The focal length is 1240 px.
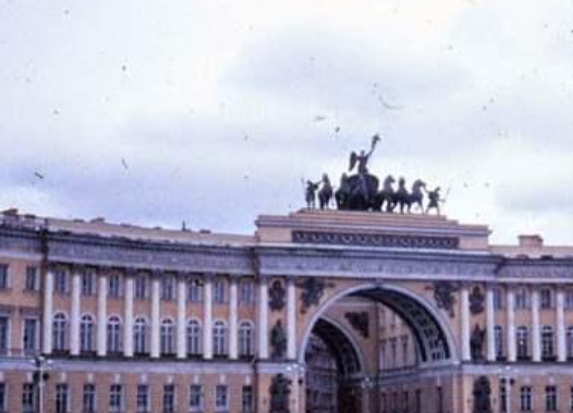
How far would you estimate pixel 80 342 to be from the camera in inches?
3133

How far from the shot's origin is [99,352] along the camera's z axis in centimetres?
7992

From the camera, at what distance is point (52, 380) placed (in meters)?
77.6

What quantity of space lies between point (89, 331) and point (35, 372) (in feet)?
19.7

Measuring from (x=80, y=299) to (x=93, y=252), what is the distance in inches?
126

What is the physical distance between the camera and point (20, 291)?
3020 inches

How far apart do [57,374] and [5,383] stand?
401cm

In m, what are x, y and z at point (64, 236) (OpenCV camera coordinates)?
(-13.89, 1.93, 78.66)

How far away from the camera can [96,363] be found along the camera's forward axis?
7978cm

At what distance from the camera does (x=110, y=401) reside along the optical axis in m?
80.2

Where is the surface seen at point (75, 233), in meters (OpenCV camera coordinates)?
(-13.31, 1.75, 79.13)

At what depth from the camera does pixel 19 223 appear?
77.0 metres

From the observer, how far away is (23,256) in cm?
7703

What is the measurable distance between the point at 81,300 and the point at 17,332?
521cm

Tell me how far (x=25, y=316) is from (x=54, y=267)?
11.8ft

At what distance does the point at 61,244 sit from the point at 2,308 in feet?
19.4

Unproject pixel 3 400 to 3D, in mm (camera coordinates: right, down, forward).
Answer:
(-16828, 11543, 74515)

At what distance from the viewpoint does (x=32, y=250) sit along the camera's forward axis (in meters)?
77.6
